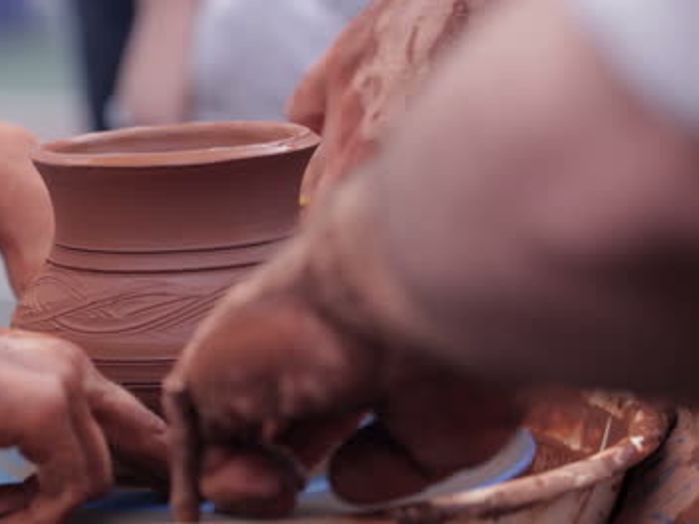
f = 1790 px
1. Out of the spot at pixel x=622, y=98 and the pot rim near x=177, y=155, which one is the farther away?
The pot rim near x=177, y=155.
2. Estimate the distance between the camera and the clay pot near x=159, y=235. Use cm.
84.7 centimeters.
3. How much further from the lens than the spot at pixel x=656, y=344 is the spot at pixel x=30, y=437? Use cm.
19.2 centimeters.
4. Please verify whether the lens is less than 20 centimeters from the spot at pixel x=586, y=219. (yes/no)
No.
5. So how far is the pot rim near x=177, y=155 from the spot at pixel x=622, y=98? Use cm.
32.6 centimeters.
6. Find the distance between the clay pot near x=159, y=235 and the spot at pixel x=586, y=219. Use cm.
33.4 centimeters.
